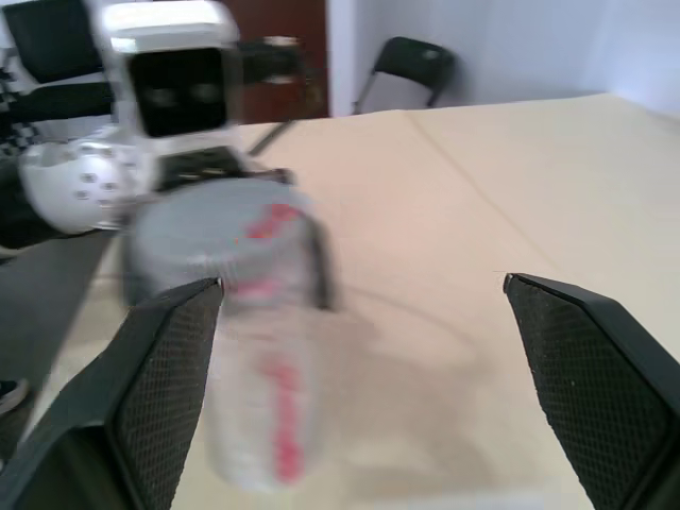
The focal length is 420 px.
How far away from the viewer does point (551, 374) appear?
83 mm

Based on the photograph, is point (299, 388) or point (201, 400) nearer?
point (201, 400)

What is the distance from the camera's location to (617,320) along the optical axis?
69 millimetres

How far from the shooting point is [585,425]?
0.07m

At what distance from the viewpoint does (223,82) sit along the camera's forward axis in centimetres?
16.7

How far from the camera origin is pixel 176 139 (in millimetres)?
180

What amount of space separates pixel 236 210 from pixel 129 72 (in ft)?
0.25

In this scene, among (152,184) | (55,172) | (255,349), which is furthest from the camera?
(55,172)

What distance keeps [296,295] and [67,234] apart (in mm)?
228

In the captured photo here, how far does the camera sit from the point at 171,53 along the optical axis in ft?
0.49

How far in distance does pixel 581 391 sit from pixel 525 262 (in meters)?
0.30

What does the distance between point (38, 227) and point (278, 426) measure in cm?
22.2

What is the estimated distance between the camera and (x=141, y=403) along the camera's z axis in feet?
0.20

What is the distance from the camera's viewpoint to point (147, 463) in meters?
0.06

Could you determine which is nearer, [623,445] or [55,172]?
[623,445]

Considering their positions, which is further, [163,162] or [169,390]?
[163,162]

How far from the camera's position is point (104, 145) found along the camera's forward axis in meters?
0.25

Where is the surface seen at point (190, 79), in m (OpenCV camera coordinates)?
(-0.055, -0.067, 0.159)

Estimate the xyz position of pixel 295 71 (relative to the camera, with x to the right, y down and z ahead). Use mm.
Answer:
(-18, -84, 191)

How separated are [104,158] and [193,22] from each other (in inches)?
5.30

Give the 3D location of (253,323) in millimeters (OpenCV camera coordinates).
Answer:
(-23, 20, 120)

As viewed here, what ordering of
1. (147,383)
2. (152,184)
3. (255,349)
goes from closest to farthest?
(147,383), (255,349), (152,184)
